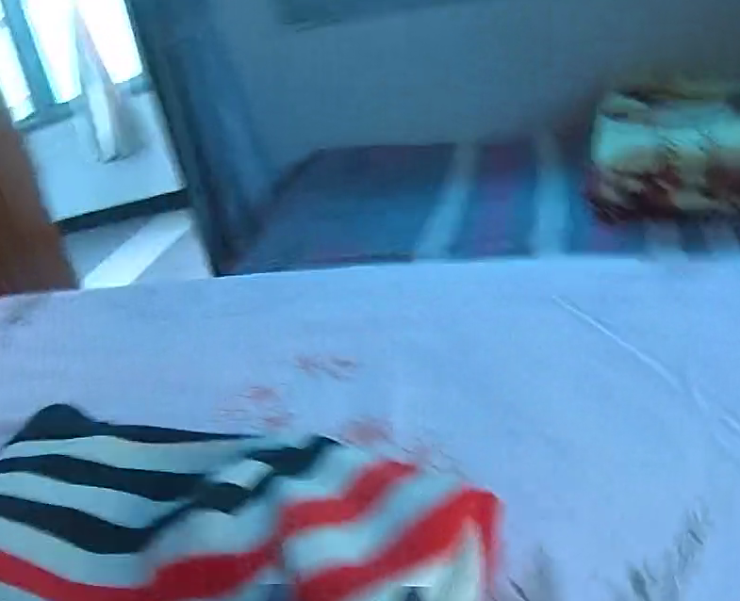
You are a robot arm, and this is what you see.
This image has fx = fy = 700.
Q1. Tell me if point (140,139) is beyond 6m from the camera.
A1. no

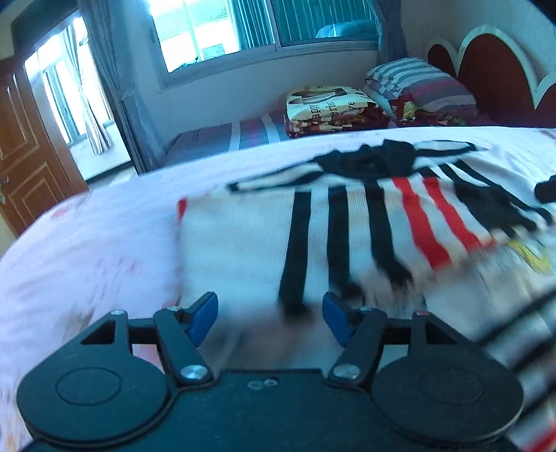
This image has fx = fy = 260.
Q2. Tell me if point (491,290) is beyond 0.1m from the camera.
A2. yes

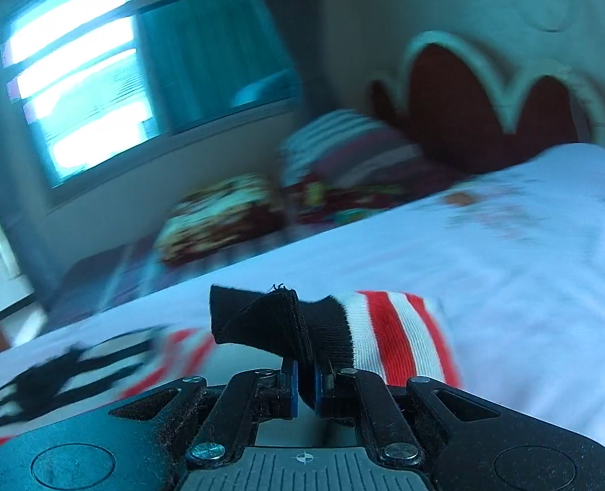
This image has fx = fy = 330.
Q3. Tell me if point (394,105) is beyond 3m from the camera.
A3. no

